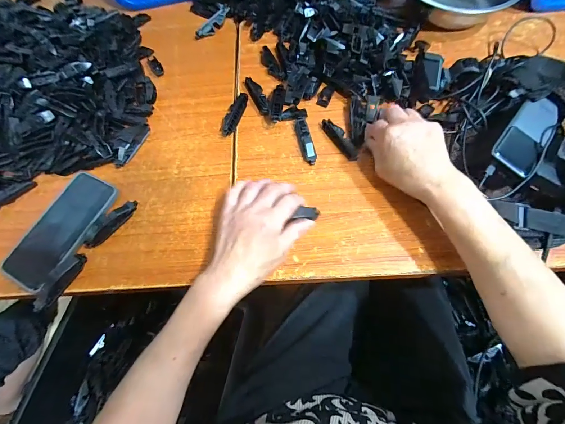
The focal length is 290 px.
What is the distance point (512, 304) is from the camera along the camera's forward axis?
0.272m

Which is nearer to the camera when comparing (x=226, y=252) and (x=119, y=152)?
(x=226, y=252)

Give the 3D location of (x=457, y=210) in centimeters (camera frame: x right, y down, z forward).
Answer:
(18.4, -0.2, 30.2)

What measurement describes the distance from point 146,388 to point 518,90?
57.6cm

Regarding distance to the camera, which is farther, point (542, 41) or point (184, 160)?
point (542, 41)

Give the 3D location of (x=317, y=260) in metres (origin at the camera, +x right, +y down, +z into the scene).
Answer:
(0.044, 0.061, 0.363)

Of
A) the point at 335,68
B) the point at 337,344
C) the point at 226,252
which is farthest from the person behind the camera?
the point at 335,68

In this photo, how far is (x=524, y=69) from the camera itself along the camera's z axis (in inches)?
15.22

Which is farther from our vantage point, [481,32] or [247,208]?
[481,32]

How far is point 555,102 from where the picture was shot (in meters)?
0.376

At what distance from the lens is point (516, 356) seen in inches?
10.66

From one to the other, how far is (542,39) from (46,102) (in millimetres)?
808

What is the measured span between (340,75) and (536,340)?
409 mm

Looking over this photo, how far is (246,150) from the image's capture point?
0.436 metres

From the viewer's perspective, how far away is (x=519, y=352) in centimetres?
26.8

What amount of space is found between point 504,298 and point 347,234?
0.171 metres

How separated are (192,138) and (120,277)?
0.745ft

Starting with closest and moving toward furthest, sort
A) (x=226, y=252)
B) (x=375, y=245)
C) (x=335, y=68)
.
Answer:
(x=226, y=252) → (x=375, y=245) → (x=335, y=68)

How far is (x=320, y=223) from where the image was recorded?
1.241 ft

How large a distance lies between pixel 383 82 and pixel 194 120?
31.4 centimetres

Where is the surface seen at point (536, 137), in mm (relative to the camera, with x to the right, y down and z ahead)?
(320, -94, 361)

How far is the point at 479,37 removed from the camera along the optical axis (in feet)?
1.682

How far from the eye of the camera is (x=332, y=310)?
1.397 ft
